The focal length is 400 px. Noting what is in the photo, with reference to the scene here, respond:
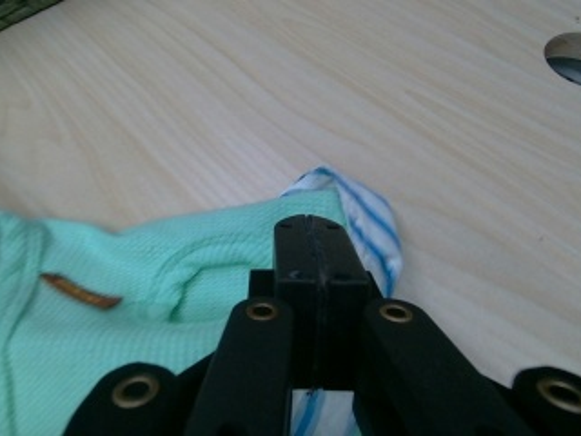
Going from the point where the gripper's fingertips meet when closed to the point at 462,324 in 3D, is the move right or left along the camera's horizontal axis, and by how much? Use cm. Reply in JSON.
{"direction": "right", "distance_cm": 6.9}

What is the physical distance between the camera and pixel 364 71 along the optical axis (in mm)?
238

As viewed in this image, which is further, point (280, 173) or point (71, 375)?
point (280, 173)

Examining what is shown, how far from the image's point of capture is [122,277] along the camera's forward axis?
0.17 m

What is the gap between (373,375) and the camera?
67 mm

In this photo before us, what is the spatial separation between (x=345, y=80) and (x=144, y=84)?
0.12 m

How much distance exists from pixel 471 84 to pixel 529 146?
0.05 metres

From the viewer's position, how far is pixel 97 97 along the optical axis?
0.761 feet

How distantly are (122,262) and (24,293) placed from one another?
4.4cm

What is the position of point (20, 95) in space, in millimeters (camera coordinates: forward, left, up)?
(235, 168, 77)

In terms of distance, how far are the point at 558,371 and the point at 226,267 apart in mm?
131

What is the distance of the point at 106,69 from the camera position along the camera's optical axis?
0.24m

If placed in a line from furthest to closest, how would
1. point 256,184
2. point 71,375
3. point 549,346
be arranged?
point 256,184 > point 549,346 > point 71,375

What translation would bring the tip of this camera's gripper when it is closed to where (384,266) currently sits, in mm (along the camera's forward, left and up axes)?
(58, -38, -14)

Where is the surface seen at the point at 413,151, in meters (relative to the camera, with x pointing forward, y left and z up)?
(0.209, -0.063, 0.034)

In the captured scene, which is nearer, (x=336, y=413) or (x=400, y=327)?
(x=400, y=327)

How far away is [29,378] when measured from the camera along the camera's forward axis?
0.462ft

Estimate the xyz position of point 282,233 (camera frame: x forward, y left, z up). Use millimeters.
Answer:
(92, 2, -4)

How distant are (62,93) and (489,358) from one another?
0.27 m

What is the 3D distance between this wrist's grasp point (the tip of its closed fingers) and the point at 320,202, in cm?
6.7

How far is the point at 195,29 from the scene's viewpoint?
26.0 cm

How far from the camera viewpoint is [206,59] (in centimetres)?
24.6

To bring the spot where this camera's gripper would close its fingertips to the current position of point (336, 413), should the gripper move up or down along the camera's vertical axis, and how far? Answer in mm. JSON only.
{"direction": "down", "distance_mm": 64}

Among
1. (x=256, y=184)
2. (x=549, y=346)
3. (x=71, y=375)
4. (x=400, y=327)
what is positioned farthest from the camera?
(x=256, y=184)

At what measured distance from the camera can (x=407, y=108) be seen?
8.81 inches

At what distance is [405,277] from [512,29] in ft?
0.61
